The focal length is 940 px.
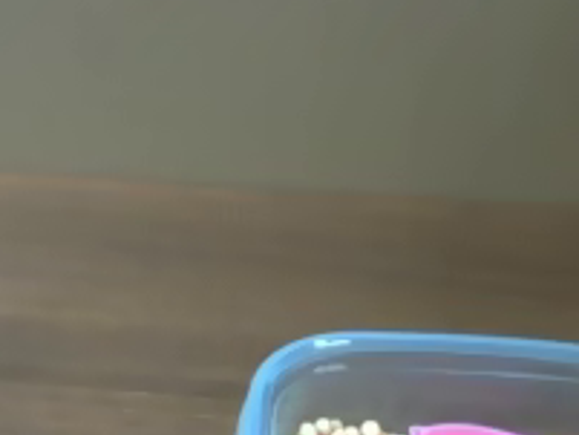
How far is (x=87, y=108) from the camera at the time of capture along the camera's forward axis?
614 mm

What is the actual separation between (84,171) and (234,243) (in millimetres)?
136

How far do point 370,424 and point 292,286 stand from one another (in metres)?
0.180

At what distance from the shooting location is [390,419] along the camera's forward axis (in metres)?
0.348

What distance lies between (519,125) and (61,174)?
0.309 metres

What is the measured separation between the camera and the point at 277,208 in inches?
23.90

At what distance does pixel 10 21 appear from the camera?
588 mm

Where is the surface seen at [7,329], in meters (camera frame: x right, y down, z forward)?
(-0.139, 0.055, 0.461)

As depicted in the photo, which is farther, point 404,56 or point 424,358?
point 404,56

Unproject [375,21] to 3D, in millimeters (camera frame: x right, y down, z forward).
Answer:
(55, -124, 588)

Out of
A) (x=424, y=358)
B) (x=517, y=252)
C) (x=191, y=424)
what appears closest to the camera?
(x=424, y=358)

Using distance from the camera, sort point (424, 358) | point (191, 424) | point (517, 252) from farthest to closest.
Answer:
point (517, 252), point (191, 424), point (424, 358)

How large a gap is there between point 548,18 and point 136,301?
312mm

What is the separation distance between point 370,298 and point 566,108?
20.6cm

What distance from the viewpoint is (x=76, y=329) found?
46.6 centimetres

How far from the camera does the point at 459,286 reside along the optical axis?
53.3 cm

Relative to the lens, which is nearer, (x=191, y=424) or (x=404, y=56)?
(x=191, y=424)

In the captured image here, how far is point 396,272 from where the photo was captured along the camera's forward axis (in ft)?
1.778

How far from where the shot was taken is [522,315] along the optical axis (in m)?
0.508

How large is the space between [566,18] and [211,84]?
0.753 feet

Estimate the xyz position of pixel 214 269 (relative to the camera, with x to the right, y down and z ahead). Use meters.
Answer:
(-0.042, 0.029, 0.530)

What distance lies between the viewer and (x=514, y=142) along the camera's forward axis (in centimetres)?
62.5
